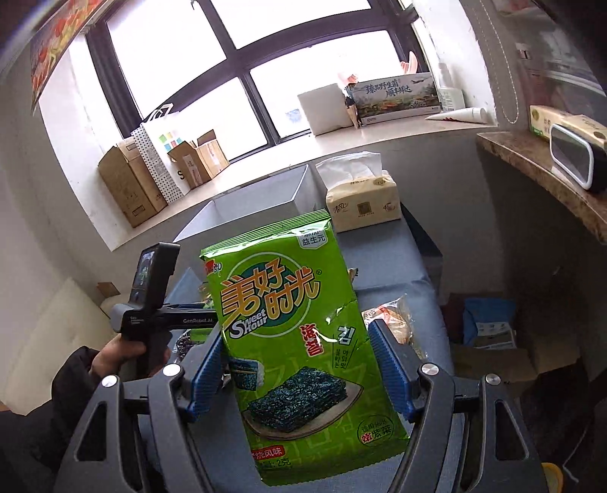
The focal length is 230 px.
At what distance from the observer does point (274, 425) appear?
0.08 meters

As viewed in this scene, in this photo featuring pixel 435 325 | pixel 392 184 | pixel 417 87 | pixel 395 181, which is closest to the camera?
pixel 435 325

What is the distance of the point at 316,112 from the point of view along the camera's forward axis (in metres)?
0.73

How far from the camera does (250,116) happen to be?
3.096ft

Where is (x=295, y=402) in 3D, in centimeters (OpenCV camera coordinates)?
(-0.2, 6.0, 8.8)

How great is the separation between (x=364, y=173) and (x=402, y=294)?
24.2cm

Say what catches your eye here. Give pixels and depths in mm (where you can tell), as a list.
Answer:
- tissue pack (364, 201): 404 mm
- stone shelf (538, 167)

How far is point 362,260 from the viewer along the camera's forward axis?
373mm

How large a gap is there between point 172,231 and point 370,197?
24.65 inches

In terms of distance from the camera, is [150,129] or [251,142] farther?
[251,142]

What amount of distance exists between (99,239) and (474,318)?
157.4 cm

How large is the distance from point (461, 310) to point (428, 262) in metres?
0.26

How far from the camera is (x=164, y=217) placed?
723 millimetres

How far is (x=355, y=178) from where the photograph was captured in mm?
420

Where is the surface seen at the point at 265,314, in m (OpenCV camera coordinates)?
(-0.015, 0.023, 0.103)

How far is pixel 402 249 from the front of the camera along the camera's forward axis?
0.35 meters

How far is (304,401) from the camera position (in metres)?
0.09

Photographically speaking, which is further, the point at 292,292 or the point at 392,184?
the point at 392,184
